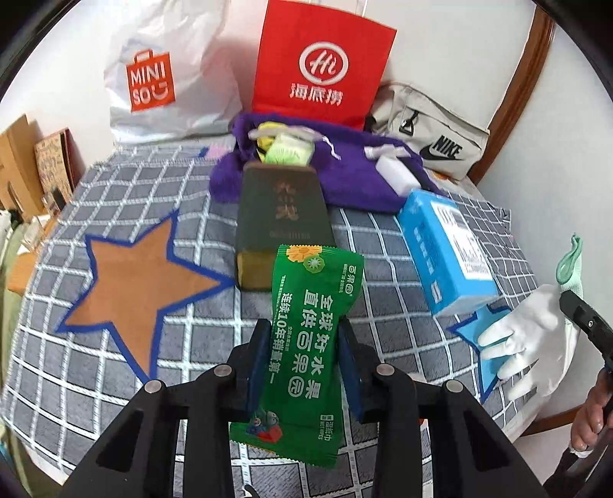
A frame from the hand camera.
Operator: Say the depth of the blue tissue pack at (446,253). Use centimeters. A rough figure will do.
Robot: approx. 22 cm
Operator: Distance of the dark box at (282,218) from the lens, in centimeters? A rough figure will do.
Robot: approx. 18 cm
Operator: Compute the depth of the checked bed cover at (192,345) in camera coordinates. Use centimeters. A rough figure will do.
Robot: approx. 17 cm
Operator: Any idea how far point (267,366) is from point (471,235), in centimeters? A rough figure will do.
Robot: approx. 29 cm
